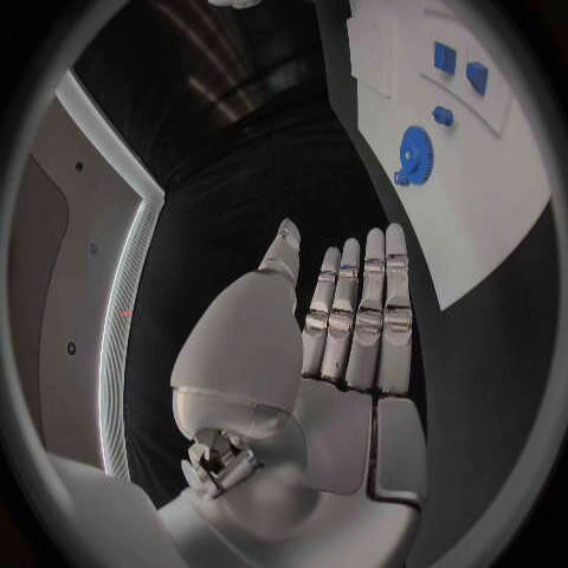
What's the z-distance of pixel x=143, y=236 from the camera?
Around 1.257 m.

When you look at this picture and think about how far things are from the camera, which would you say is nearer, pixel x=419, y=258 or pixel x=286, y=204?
Pixel x=419, y=258.

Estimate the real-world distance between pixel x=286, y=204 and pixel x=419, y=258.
Around 0.763 m.

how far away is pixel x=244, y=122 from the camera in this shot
Around 1.089 m.

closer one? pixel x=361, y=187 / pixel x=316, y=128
Pixel x=361, y=187.

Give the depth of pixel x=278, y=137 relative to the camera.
Around 1.102 m.

